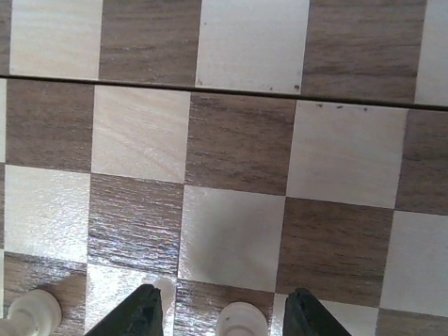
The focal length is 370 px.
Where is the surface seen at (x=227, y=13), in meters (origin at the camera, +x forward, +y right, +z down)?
(0.106, 0.001, -0.044)

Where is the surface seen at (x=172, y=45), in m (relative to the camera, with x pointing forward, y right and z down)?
(0.109, -0.015, -0.036)

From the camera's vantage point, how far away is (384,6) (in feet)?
0.328

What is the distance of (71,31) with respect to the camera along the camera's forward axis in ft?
0.373

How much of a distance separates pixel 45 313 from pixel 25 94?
2.77 inches

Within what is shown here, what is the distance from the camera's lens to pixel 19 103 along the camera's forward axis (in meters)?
0.118

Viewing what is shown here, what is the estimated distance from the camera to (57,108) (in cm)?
11.6

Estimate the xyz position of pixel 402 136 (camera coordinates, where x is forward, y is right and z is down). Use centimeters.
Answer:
(10.2, 4.9, -0.9)

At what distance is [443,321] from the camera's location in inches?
4.10

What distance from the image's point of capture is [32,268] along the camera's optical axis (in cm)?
12.2

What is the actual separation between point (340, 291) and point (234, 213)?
3.9 cm

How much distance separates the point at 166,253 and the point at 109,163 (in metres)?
0.033

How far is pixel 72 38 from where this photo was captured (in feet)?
0.374

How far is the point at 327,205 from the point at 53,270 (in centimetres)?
9.1

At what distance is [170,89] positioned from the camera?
11.1 cm

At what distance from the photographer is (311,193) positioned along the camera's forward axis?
107 millimetres

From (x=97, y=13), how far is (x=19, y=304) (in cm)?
9.4

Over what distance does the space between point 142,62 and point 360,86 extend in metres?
0.063
